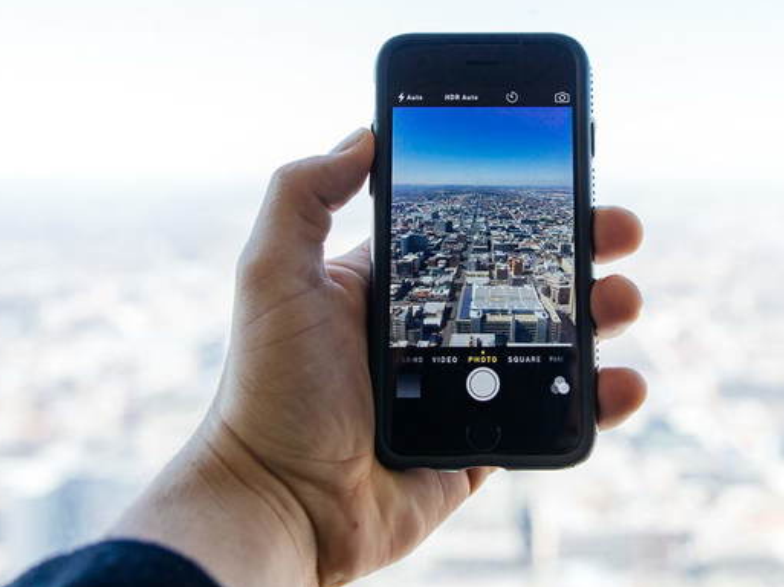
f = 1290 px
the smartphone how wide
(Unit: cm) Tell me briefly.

7.0cm, roughly.

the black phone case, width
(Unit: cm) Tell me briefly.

About 7.1cm.

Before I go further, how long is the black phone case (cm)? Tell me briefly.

Best guess, 14.1cm.

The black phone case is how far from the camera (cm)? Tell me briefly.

Close to 42.1cm.

